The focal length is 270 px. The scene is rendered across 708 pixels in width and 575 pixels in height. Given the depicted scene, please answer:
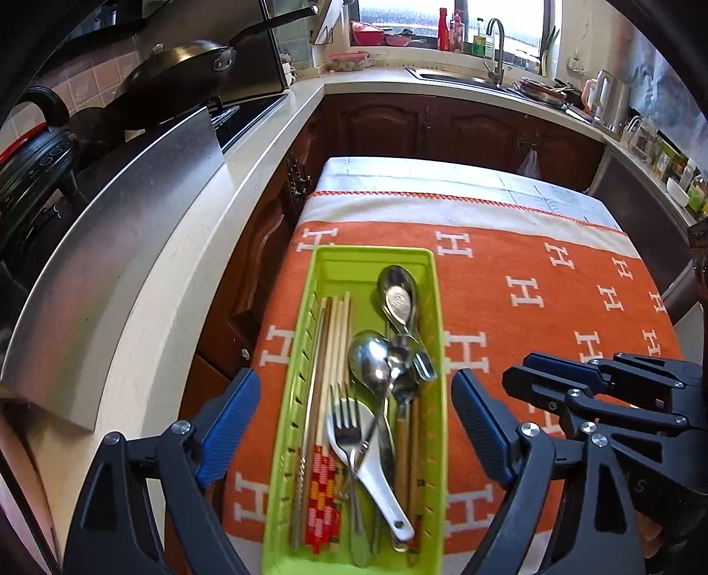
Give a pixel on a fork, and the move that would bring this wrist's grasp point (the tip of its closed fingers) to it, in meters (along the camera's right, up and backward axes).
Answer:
(348, 425), offset (-0.003, -0.058, -0.058)

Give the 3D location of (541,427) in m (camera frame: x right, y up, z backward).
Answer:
(0.178, -0.120, -0.190)

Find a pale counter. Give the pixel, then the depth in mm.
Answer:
[177, 310], 171 mm

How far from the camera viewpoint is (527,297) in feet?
0.900

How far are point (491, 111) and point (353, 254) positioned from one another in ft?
2.688

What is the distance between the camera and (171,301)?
0.175 m

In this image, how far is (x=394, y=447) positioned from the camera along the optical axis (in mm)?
190

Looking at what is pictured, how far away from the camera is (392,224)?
0.350 m

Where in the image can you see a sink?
[456,80]

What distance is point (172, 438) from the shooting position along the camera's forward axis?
0.065 meters

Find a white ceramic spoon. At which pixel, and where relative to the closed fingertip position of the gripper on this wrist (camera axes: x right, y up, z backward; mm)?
[376, 482], offset (18, -101, -39)

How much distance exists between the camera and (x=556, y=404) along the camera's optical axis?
0.304ft

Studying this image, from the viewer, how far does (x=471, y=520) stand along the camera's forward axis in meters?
0.152

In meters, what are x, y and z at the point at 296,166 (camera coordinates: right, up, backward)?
(-0.115, 0.275, -0.502)

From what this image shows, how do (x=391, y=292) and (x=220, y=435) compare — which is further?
(x=391, y=292)

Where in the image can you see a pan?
(177, 67)

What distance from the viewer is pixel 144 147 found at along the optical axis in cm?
16.6

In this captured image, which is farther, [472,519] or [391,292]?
[391,292]

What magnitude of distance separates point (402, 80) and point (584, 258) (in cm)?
73.1

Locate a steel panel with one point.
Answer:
[111, 248]

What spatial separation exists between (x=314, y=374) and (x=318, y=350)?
0.077 feet

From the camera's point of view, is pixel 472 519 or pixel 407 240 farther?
pixel 407 240

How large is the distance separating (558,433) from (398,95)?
0.889 meters
